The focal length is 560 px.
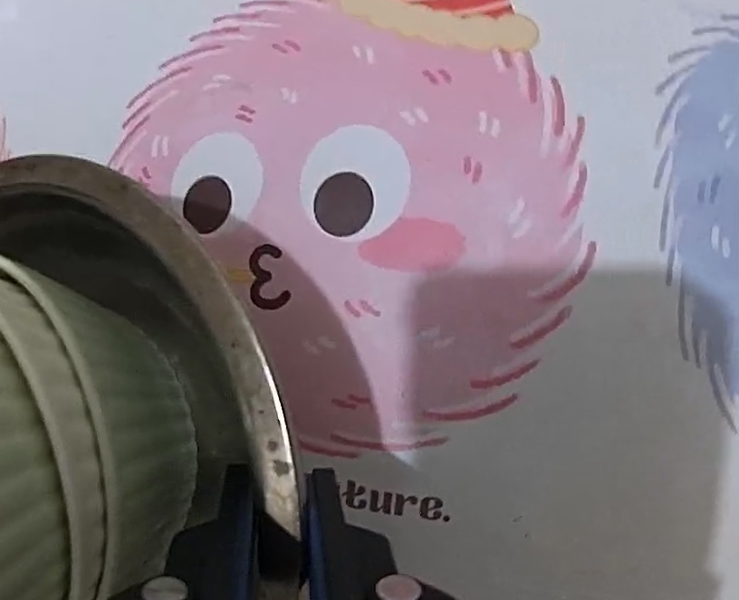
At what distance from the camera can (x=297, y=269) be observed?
16.6 centimetres

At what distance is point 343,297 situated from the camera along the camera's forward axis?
6.38 inches

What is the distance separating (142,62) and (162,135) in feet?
0.121

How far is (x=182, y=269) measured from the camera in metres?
0.112

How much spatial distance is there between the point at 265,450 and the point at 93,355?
0.046 m

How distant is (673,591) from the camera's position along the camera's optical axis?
0.130 m

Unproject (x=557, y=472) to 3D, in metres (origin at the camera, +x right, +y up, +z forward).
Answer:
(0.053, -0.046, 0.143)

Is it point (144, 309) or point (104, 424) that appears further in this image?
point (144, 309)

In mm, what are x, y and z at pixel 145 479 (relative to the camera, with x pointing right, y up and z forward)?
(-52, -43, 120)

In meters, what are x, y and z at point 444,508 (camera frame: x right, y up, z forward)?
(0.023, -0.058, 0.149)

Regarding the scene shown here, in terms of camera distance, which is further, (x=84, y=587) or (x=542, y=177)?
(x=542, y=177)

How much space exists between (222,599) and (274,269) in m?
0.110

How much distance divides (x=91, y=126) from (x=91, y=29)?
0.169ft

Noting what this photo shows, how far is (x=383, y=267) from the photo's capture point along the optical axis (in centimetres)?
16.0

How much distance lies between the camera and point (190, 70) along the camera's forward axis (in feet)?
0.602

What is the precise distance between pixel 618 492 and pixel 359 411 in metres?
0.079

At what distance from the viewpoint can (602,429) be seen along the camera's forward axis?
5.58 inches

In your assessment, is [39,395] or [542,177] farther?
[542,177]

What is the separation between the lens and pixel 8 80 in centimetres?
21.0

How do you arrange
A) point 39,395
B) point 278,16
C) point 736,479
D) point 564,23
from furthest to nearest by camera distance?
point 278,16 → point 564,23 → point 736,479 → point 39,395

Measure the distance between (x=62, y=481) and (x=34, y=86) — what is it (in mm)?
196

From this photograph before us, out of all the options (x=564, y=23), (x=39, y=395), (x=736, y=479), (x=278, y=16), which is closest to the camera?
(x=39, y=395)

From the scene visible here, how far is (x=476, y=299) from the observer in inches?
6.04
